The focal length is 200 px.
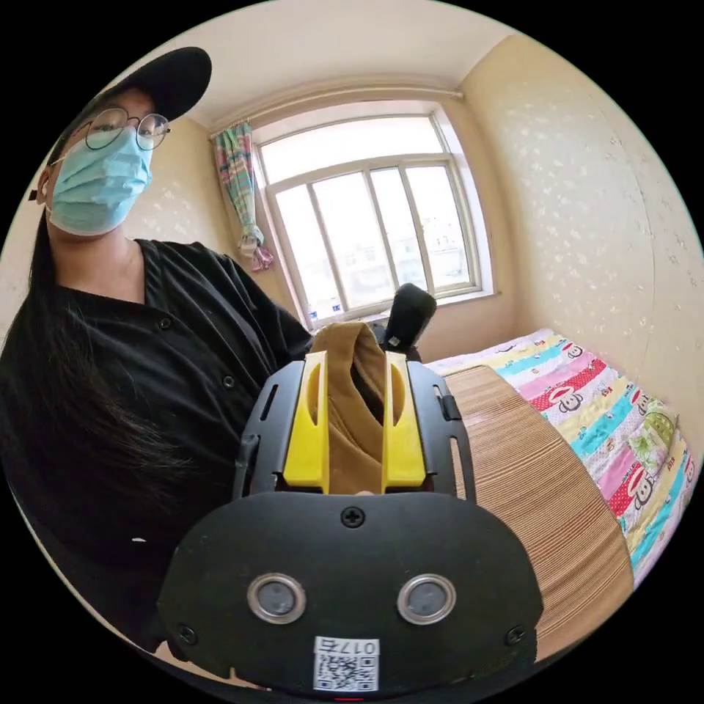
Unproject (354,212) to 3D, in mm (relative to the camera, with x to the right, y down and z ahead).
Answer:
(32, -1408, 1677)

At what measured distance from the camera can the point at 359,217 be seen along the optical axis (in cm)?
169.7

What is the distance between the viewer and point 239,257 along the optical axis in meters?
1.583

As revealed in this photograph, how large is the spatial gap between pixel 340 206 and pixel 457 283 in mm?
1463

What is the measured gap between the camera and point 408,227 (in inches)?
67.51

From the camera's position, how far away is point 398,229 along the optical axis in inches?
68.21

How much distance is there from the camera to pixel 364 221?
1715 millimetres

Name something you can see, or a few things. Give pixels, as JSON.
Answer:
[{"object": "big white-framed window", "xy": [374, 220]}]

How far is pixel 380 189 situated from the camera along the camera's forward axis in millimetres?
1561

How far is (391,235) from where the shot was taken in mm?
1757

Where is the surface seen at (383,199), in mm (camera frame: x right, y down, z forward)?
(311, -1537, 1605)

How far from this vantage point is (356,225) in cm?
173.5

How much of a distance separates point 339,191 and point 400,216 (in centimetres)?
65.0
